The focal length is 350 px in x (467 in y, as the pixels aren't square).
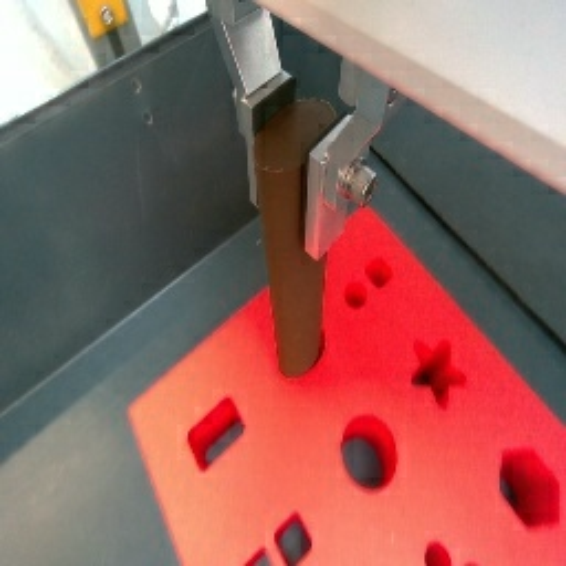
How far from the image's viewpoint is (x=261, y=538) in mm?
205

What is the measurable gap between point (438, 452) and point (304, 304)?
0.124 m

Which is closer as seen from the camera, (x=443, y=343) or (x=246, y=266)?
(x=443, y=343)

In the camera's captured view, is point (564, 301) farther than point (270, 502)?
Yes

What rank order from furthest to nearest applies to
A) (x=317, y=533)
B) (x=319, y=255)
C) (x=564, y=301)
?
(x=564, y=301) > (x=317, y=533) > (x=319, y=255)

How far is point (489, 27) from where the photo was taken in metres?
0.061

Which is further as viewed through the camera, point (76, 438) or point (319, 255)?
point (76, 438)

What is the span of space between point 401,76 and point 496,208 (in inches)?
11.65

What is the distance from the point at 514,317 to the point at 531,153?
29.5 centimetres

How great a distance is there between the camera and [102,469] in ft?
0.898

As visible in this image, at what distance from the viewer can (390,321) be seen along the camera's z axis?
25.7cm

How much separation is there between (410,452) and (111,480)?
224 millimetres

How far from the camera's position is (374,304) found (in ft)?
0.865

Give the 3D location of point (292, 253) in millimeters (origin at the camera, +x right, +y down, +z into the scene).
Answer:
(7, -9, 146)

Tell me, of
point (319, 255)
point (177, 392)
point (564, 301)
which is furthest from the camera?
point (564, 301)

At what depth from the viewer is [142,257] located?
315 millimetres

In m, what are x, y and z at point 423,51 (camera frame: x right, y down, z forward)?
(0.029, -0.034, 0.068)

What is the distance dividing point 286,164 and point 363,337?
16.1 centimetres

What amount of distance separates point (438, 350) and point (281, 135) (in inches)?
7.51

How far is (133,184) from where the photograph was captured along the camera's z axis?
28.5cm

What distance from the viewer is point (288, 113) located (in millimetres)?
128

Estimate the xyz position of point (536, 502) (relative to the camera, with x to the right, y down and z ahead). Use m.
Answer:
(0.167, 0.107, 0.221)

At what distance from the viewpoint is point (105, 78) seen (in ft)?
0.809
